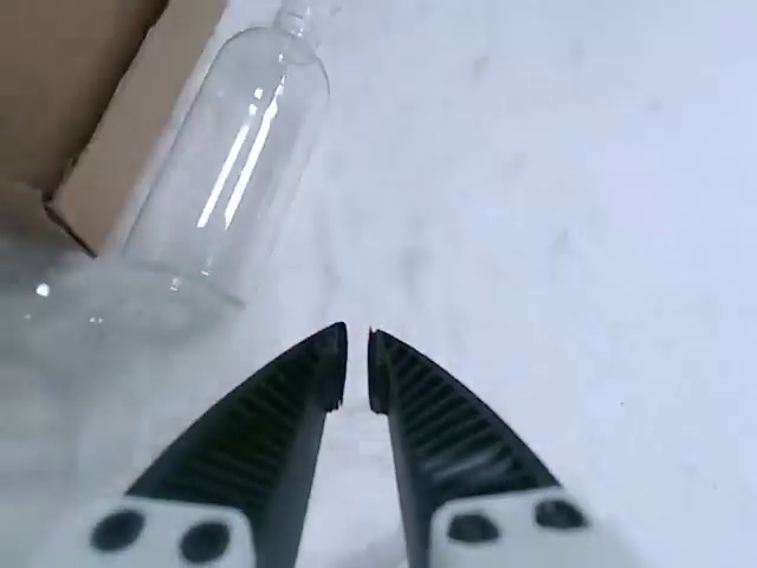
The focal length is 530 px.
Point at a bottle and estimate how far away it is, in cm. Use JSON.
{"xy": [211, 215], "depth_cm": 20.1}
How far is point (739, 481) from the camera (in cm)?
23.1
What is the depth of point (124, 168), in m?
0.180
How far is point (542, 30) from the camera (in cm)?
27.5
